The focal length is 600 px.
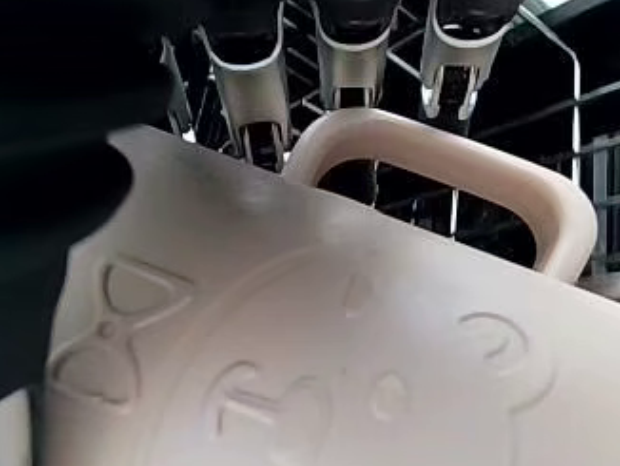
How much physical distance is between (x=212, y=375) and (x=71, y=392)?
21 millimetres

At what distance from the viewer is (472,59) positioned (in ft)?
0.434

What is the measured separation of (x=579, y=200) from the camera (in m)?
0.127

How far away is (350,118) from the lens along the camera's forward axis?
142 mm

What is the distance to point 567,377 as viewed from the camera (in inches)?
3.57

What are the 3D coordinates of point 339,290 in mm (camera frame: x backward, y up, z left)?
(-97, -9, -5)

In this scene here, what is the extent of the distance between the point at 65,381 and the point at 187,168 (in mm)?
38

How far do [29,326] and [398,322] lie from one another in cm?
5.4

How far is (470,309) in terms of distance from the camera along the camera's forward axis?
0.316 ft

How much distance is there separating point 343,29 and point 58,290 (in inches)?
3.18

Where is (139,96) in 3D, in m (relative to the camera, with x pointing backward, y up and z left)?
(-0.061, 0.014, 0.017)

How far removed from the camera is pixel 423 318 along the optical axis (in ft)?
0.314

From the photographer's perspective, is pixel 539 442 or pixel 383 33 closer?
pixel 539 442

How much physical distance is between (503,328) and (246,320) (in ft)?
0.133

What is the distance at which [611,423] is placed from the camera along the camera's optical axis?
87 mm

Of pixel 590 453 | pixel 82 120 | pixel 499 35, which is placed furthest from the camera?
pixel 499 35

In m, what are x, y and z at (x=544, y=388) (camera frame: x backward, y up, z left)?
(-0.090, -0.024, -0.036)

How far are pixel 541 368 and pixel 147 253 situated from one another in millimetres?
63

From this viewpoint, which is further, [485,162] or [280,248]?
[485,162]

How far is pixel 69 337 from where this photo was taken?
0.090 meters

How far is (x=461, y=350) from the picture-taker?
0.306 feet

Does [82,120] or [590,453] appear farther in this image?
[590,453]

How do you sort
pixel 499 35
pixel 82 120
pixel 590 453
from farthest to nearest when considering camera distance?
pixel 499 35
pixel 590 453
pixel 82 120
